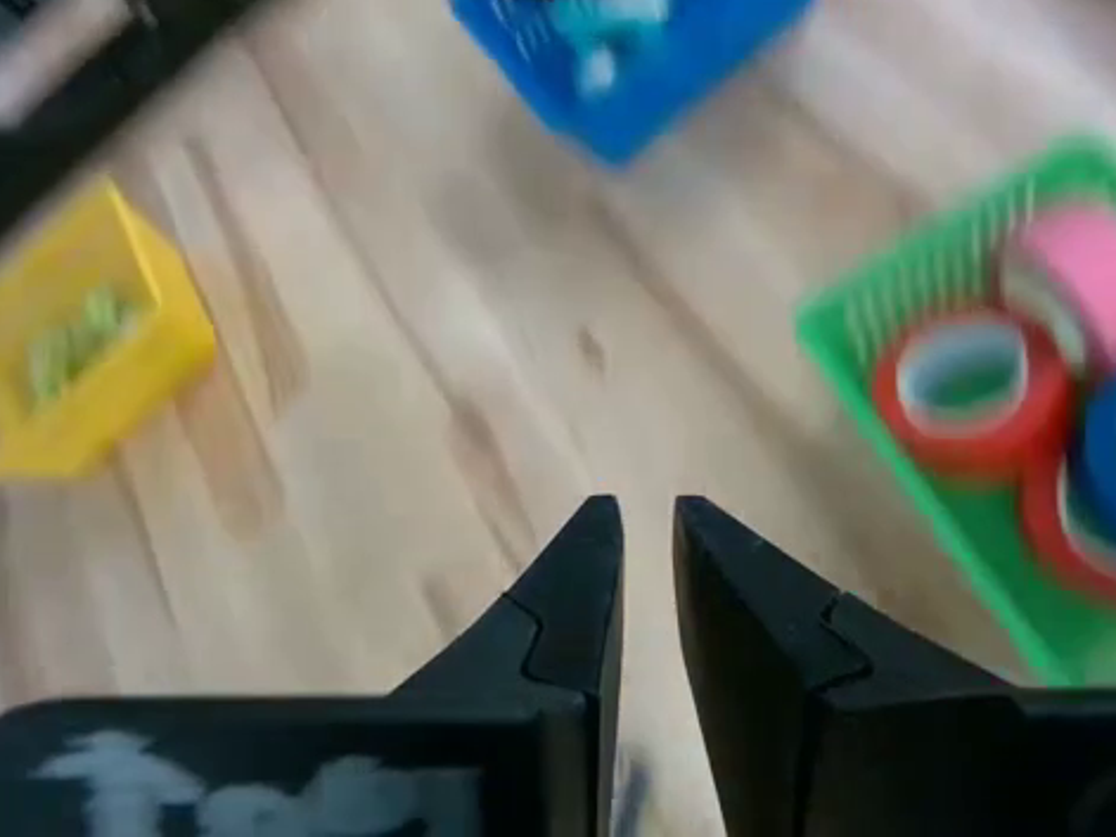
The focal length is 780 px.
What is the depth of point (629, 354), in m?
0.351
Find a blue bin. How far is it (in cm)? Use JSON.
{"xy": [730, 17], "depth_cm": 34.1}
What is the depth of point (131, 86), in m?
0.522
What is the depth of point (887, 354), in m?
0.283
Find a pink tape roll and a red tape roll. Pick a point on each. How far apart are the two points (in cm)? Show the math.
Pink tape roll: at (1084, 276), depth ≈ 23.3 cm
Red tape roll: at (979, 442), depth ≈ 24.6 cm
Gap across the image ≈ 5.7 cm
Depth gap = 24.6 - 23.3 = 1.3 cm
Total distance = √(gap across the image² + depth gap²) = √(5.7² + 1.3²) = 5.8 cm
